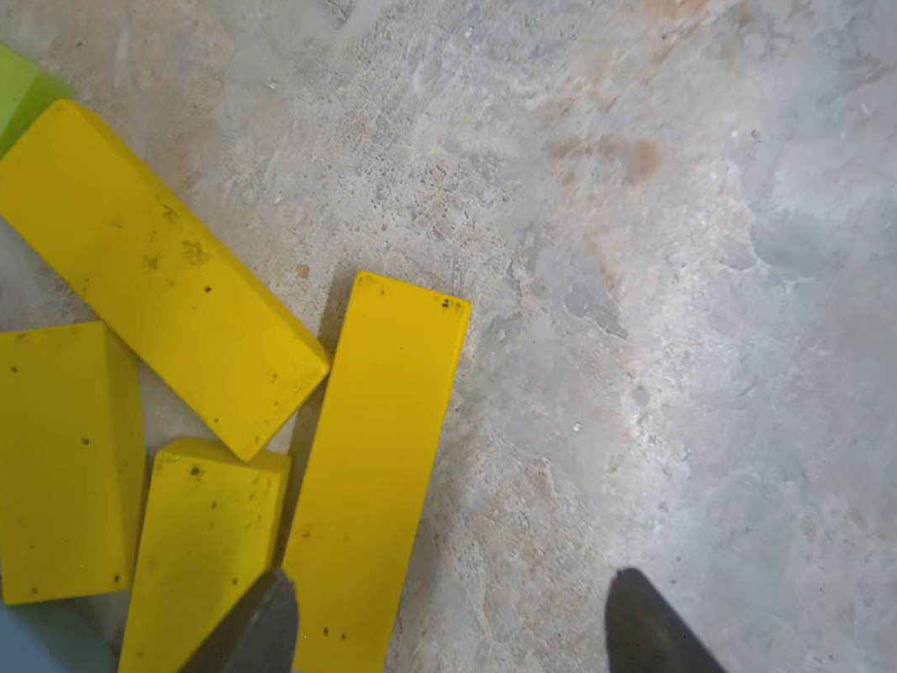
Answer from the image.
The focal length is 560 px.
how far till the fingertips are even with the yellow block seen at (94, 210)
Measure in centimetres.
The yellow block seen at (94, 210) is 5.6 centimetres ahead.
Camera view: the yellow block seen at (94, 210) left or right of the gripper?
left
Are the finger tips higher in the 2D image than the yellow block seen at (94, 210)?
No.
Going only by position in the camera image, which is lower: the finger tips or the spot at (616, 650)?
In the camera image, the spot at (616, 650) appears lower than the finger tips.
